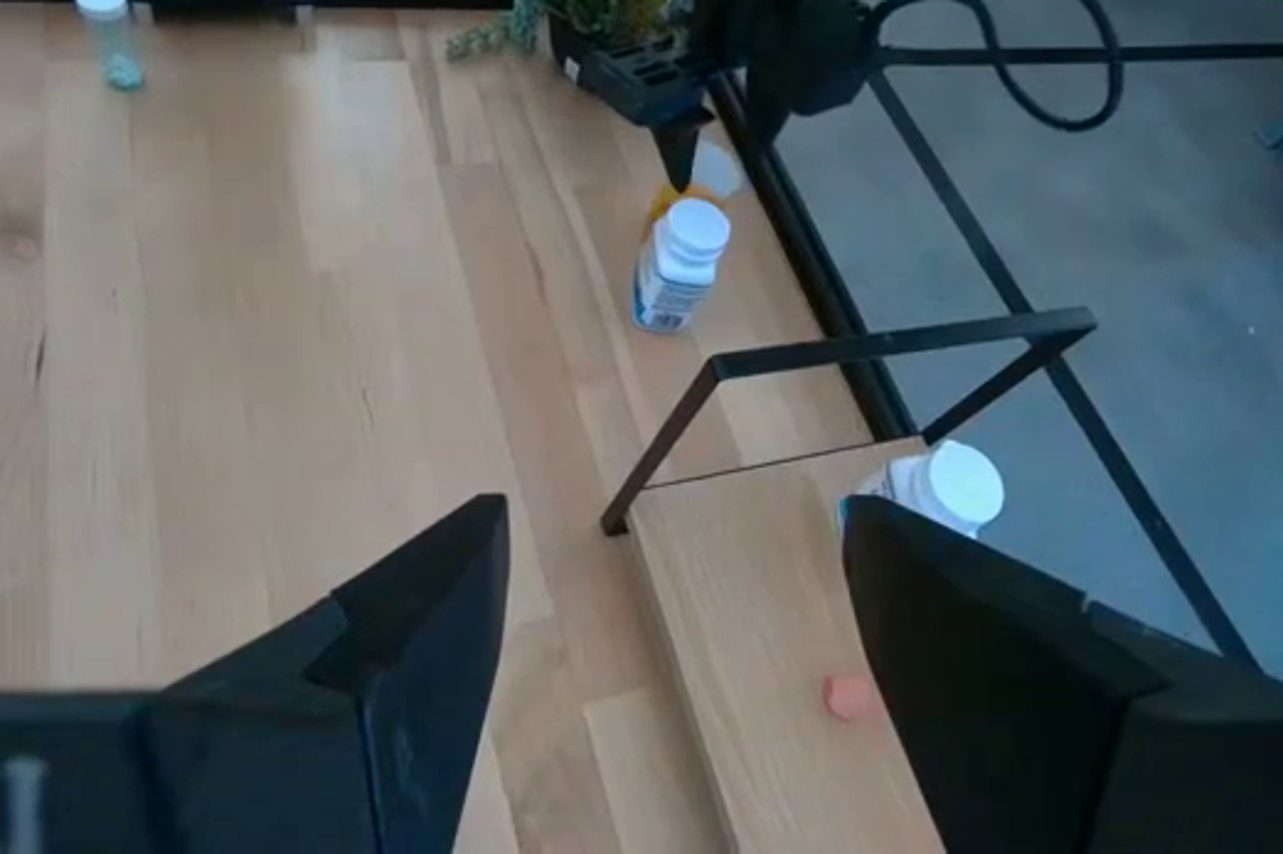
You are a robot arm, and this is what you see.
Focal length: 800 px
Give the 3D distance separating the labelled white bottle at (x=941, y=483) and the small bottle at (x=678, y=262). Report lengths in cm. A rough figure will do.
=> 20
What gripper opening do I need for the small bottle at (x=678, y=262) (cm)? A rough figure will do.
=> 5
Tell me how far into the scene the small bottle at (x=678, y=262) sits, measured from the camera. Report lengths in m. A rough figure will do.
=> 0.48
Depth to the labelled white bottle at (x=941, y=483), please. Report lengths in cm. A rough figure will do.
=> 37
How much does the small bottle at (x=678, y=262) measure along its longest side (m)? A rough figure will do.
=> 0.09
